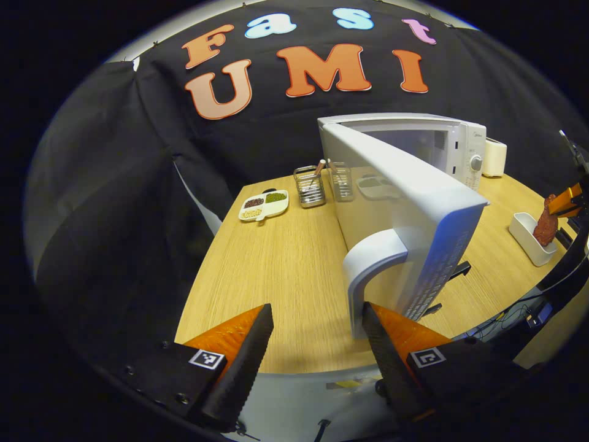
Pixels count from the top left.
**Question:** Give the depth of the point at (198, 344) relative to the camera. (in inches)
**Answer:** Approximately 3.0 inches

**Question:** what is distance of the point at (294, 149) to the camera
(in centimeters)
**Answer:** Approximately 79.6 centimeters

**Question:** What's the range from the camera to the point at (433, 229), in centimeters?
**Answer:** Approximately 6.8 centimeters

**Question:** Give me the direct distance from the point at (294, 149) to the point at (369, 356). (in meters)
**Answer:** Approximately 0.829 meters

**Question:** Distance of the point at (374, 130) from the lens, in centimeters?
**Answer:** Approximately 32.2 centimeters

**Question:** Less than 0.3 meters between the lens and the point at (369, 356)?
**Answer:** Yes

